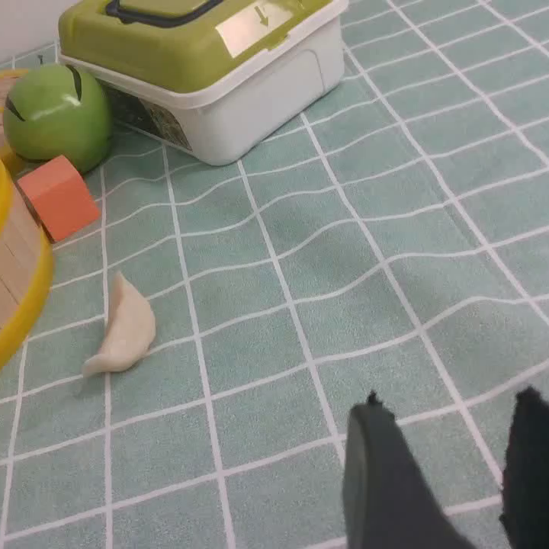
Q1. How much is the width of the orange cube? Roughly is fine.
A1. approximately 36 millimeters

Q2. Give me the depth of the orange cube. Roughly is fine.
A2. approximately 427 millimeters

